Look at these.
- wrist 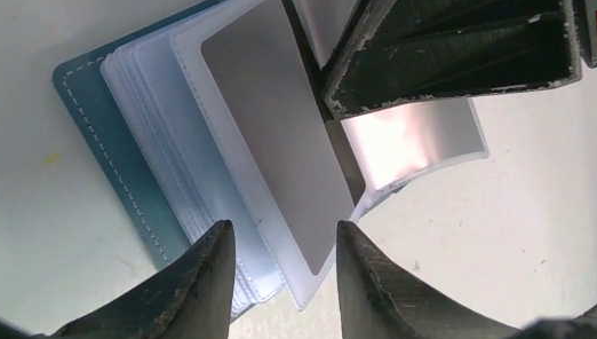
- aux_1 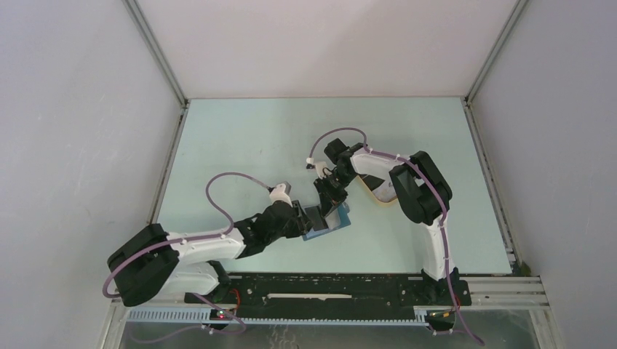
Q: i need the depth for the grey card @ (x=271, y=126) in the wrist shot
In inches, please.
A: I'd estimate 6.1 inches.
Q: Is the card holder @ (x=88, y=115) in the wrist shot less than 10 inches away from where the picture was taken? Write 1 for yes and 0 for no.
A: 1
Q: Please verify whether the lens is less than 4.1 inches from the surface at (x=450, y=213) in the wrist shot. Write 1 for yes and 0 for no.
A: 0
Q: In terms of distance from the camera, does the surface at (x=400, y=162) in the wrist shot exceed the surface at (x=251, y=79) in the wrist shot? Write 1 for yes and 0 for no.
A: 1
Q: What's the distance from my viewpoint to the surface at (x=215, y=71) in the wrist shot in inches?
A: The camera is 5.5 inches from the surface at (x=215, y=71) in the wrist shot.
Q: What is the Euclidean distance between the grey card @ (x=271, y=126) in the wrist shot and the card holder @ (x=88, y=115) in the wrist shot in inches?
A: 2.1 inches or so.
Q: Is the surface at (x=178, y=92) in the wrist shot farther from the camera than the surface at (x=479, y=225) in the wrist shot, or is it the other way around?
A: The surface at (x=479, y=225) in the wrist shot is further.
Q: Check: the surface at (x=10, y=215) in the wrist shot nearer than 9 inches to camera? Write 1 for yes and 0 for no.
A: 1
